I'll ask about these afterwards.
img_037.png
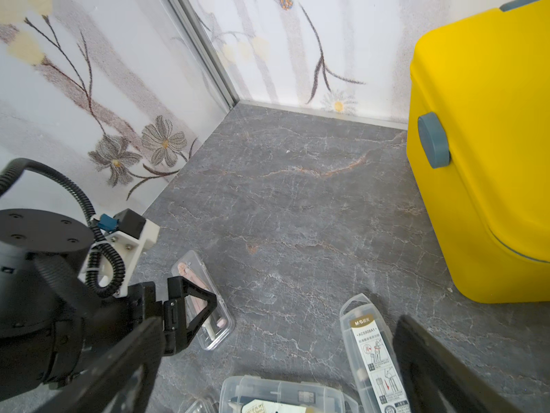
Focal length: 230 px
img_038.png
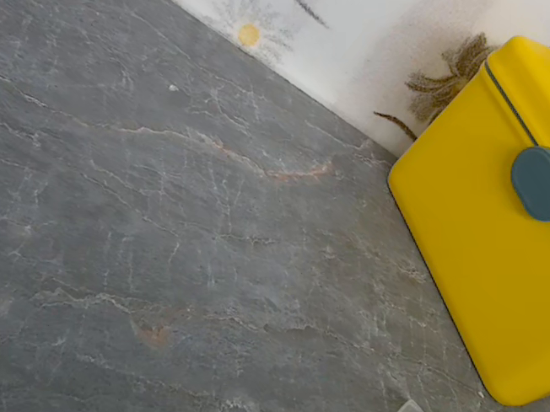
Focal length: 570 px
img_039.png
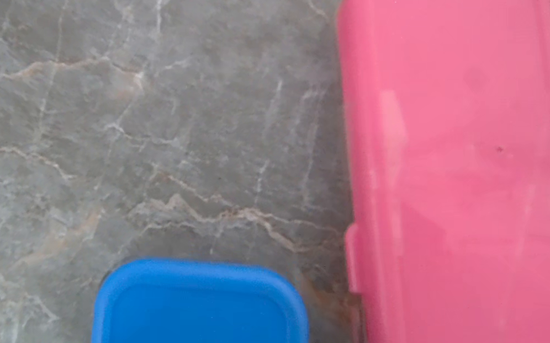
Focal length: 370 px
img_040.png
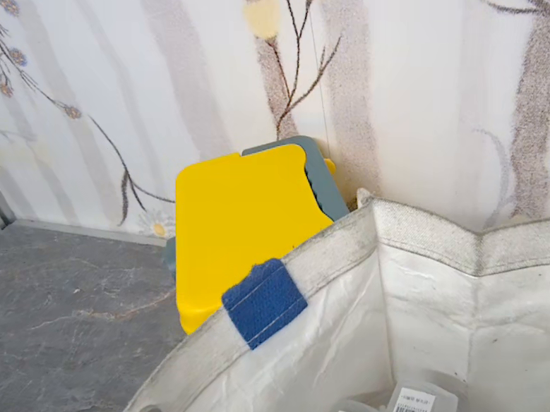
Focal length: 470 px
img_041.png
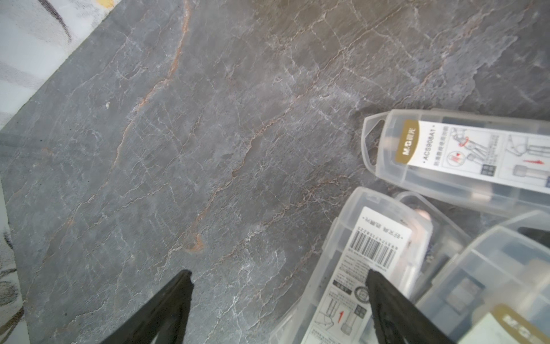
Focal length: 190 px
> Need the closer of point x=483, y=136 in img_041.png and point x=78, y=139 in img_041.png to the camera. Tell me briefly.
That would be point x=483, y=136 in img_041.png.
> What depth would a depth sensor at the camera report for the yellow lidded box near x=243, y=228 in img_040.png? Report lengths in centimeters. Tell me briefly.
Depth: 43.5 centimetres.
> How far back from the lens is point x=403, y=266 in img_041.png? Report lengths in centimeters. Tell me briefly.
Looks like 9.2 centimetres.
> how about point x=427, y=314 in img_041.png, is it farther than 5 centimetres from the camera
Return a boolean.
True
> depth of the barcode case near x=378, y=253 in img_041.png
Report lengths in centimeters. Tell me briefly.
I'd estimate 9.4 centimetres.
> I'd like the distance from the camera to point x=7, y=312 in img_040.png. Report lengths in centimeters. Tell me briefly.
67.3 centimetres.
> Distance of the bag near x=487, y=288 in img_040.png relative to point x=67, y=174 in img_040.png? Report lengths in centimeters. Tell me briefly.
Best guess: 65.8 centimetres.
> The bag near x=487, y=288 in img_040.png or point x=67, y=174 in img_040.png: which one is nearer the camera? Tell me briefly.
The bag near x=487, y=288 in img_040.png, by the look of it.
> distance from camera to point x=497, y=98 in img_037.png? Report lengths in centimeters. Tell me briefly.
Somewhere near 16.7 centimetres.
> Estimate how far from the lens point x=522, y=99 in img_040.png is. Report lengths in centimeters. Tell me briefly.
Point x=522, y=99 in img_040.png sits about 42.6 centimetres away.
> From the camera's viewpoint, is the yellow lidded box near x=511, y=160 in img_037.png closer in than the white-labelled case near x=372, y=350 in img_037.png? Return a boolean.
True
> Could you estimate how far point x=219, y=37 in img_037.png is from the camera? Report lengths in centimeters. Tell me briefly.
50.1 centimetres from the camera.
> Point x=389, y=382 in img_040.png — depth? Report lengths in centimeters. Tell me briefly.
Somewhere near 33.6 centimetres.
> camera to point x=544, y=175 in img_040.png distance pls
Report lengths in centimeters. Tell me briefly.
Around 45.5 centimetres.
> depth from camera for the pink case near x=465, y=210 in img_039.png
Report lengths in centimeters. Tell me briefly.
Its depth is about 9.4 centimetres.
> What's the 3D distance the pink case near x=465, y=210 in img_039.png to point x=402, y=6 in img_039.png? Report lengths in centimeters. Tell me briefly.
Roughly 4.6 centimetres in a straight line.
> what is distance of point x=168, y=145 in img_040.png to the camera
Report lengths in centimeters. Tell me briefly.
That's 64.0 centimetres.
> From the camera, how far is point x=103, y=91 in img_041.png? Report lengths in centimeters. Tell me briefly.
20.7 centimetres from the camera.
